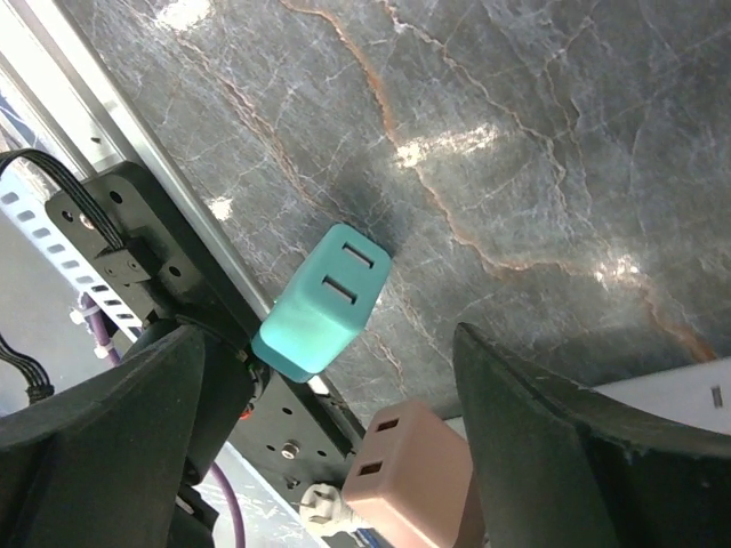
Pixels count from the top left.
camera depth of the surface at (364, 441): 17.9 centimetres
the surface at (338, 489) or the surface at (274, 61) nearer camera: The surface at (274, 61)
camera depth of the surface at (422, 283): 18.3 centimetres
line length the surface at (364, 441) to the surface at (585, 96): 13.0 centimetres
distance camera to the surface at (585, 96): 12.4 centimetres
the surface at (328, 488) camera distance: 31.9 centimetres
